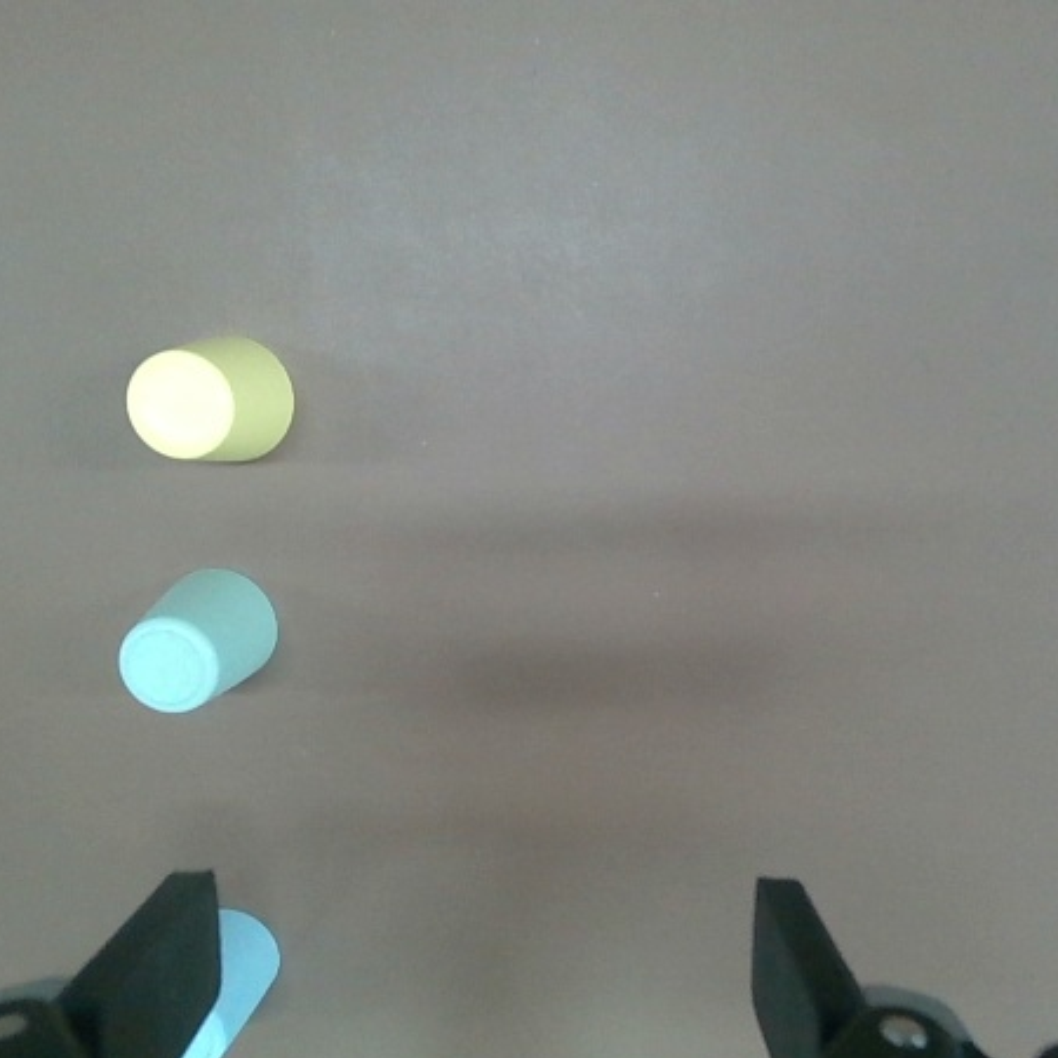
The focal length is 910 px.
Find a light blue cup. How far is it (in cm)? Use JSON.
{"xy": [208, 635], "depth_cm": 51.1}
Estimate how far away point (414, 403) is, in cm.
55.5
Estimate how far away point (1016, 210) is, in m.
0.530
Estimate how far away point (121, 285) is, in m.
0.539
